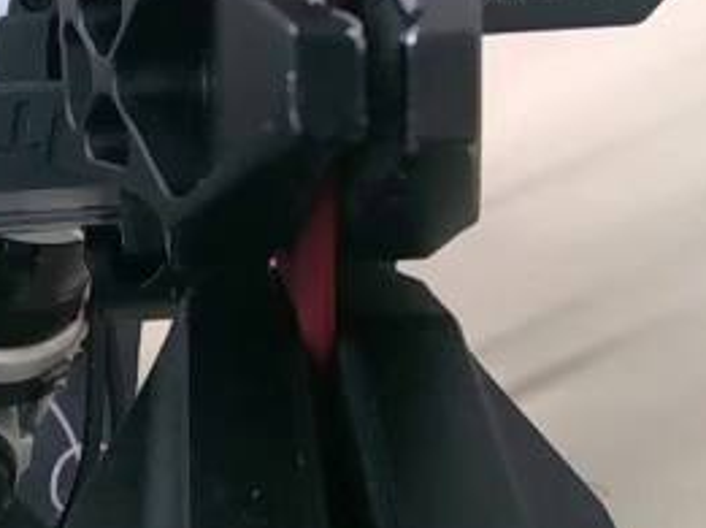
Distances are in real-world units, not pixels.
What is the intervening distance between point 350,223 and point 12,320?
0.224 metres

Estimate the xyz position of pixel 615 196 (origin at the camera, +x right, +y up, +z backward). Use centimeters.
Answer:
(8.2, 2.2, -36.0)

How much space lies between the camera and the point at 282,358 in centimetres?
7.3

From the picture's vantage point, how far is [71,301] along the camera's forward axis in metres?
0.287

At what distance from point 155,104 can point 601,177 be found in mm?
306

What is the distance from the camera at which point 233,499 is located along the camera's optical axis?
0.064 metres

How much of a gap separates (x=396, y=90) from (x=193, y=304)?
0.022m

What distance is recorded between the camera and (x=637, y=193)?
0.356 metres

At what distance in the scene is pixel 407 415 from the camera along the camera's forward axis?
7.0 cm

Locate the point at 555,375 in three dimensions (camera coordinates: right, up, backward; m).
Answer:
(0.055, -0.030, -0.317)

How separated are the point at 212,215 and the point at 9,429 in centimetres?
25.0

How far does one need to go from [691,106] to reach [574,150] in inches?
1.56

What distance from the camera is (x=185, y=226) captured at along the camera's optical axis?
77 millimetres

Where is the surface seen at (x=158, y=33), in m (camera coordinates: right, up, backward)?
(-0.015, 0.017, -0.079)

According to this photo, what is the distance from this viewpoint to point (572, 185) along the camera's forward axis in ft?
1.233

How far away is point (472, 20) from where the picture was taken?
0.063m

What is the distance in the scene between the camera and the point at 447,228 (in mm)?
73
